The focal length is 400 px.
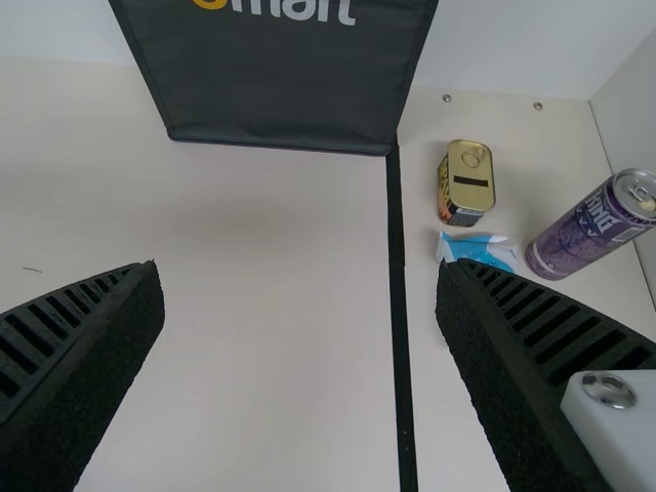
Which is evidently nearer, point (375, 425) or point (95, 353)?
point (95, 353)

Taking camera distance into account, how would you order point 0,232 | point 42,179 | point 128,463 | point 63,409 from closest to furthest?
point 63,409, point 128,463, point 0,232, point 42,179

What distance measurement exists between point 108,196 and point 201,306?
0.187 meters

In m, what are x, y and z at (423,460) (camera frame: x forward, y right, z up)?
(0.387, 0.092, -0.208)

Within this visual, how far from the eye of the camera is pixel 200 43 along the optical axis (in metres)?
0.396

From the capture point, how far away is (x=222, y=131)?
1.695 ft

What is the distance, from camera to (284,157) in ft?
1.726

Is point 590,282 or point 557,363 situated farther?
point 590,282

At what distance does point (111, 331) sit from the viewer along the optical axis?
8.5 cm

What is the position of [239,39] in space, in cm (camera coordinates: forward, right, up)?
(39.0, -8.7, 20.1)

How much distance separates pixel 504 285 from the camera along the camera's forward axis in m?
0.099

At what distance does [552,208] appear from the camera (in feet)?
1.716

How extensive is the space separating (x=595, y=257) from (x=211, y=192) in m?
0.435

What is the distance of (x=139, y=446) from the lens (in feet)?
1.228

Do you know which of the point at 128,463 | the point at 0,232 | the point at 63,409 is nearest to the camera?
the point at 63,409

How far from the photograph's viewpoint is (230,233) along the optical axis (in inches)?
18.66

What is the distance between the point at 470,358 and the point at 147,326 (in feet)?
0.263

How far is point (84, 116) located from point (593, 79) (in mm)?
716

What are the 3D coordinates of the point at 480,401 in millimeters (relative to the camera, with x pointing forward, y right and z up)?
(85, 32, -33)

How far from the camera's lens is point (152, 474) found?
0.365 metres

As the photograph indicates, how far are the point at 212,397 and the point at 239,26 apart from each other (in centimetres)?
35.9

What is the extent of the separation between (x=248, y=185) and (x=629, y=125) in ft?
1.681

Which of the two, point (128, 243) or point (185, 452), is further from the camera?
point (128, 243)
